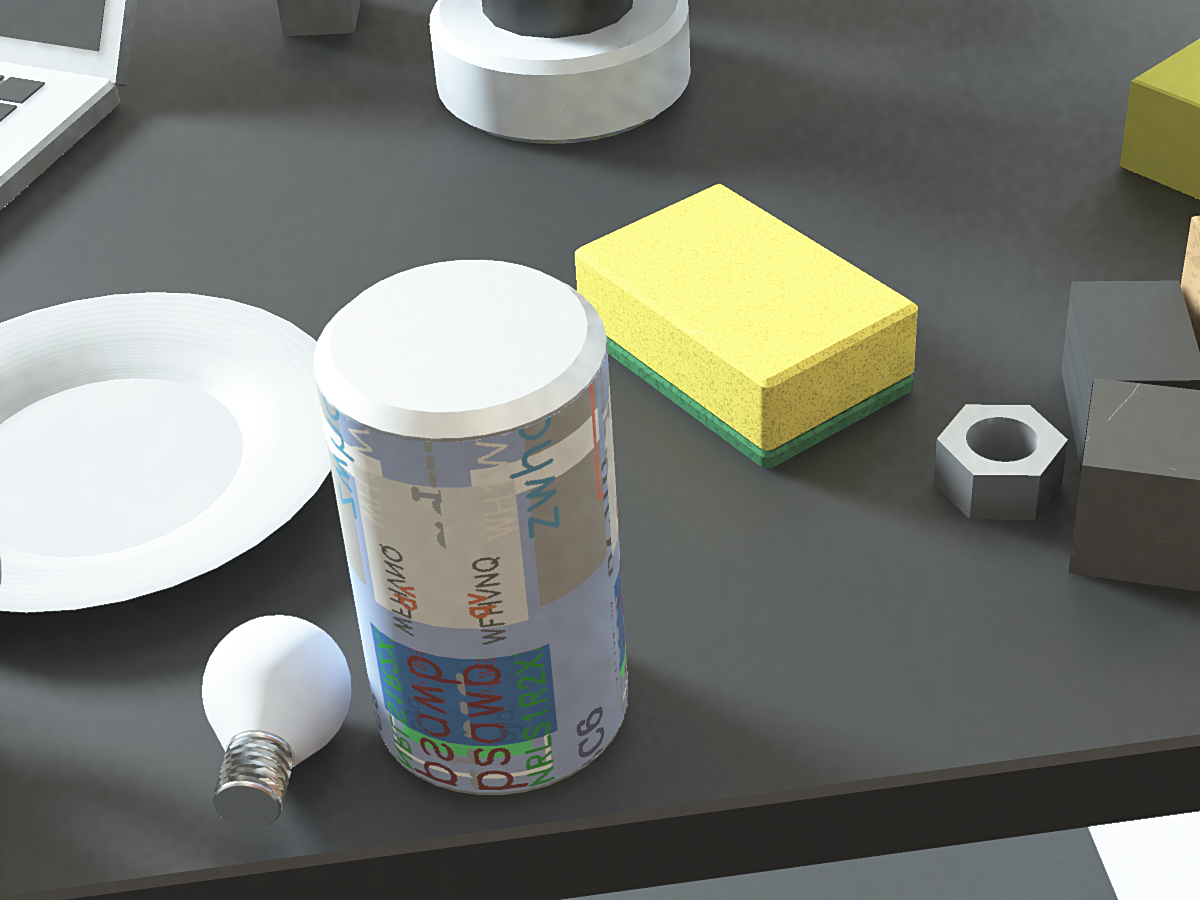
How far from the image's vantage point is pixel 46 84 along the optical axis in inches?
30.67

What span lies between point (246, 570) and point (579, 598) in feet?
0.47

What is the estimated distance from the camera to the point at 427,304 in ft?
1.50

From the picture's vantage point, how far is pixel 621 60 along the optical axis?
0.73m

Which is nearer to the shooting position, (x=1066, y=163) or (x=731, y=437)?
(x=731, y=437)

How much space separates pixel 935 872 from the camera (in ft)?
4.62

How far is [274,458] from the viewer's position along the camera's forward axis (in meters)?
0.59

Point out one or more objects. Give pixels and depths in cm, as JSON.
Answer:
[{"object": "nut", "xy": [1000, 462], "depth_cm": 56.5}, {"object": "can", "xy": [480, 520], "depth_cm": 43.9}]

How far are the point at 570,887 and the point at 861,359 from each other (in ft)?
0.60

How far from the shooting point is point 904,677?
52.5 centimetres

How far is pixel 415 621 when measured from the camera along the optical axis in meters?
0.46

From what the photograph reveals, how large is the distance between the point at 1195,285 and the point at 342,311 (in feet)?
0.89

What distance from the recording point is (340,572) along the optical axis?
0.57 metres

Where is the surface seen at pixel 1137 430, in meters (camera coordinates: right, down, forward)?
(0.145, -0.005, 0.538)

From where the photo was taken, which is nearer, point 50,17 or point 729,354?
point 729,354

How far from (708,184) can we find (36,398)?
248 mm

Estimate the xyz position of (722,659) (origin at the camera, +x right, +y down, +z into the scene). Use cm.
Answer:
(3.3, 5.6, 53.4)

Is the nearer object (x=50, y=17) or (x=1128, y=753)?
(x=1128, y=753)
